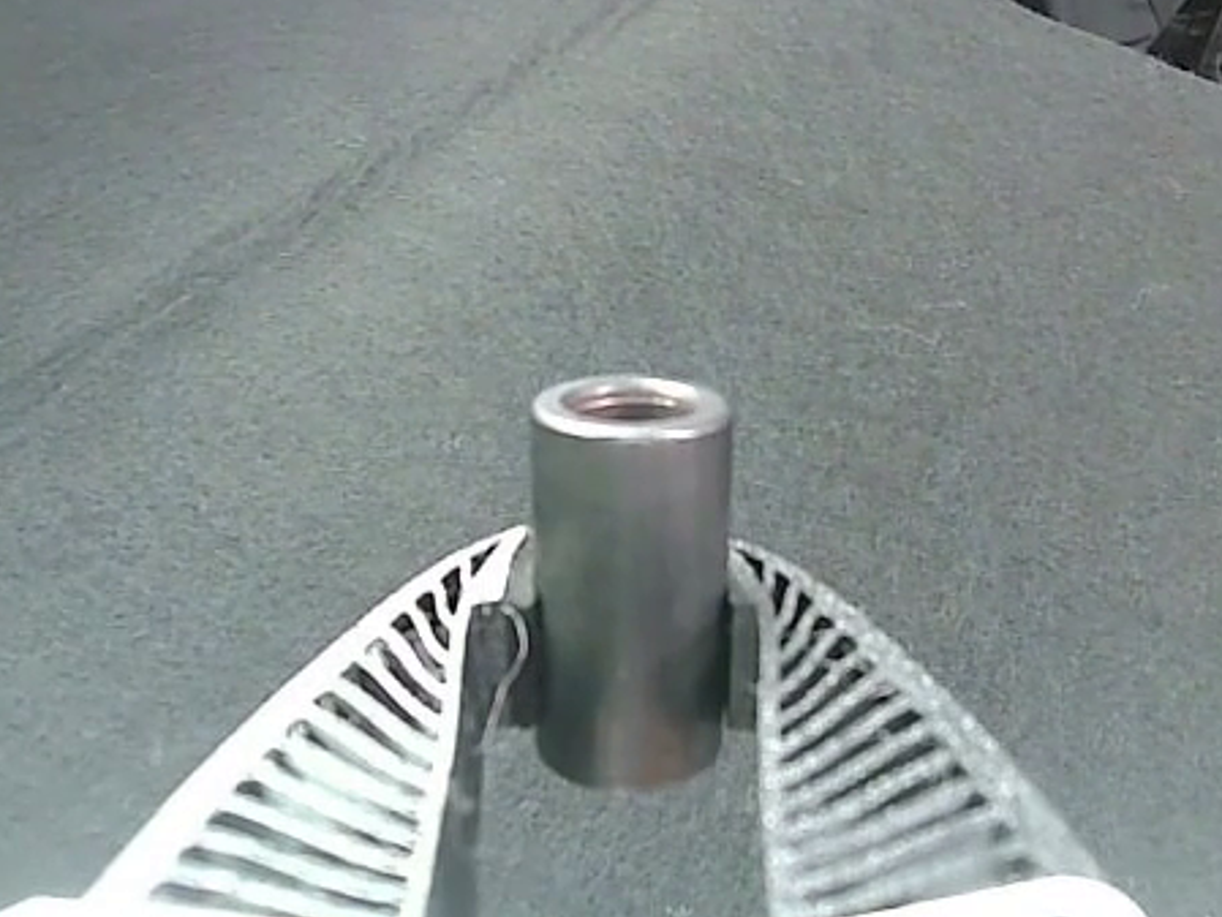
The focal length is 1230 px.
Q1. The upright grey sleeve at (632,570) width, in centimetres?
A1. around 1.9cm

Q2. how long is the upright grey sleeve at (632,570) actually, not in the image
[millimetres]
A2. around 41mm

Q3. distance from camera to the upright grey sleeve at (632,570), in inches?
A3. around 4.6in

